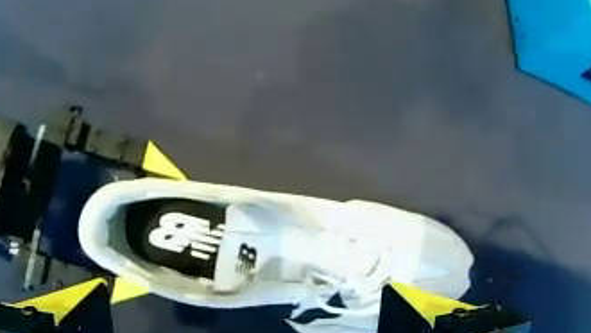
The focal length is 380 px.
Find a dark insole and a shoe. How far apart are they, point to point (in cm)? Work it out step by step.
Dark insole: pixel (174, 233), depth ≈ 26.4 cm
Shoe: pixel (206, 246), depth ≈ 26.4 cm
Gap in the image plane ≈ 2.5 cm
Depth gap = 26.4 − 26.4 = 0.0 cm
Distance = √(gap in the image plane² + depth gap²) = √(2.5² + 0.0²) = 2.5 cm
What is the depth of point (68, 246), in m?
0.293
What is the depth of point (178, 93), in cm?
32.8
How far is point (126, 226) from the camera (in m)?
0.261
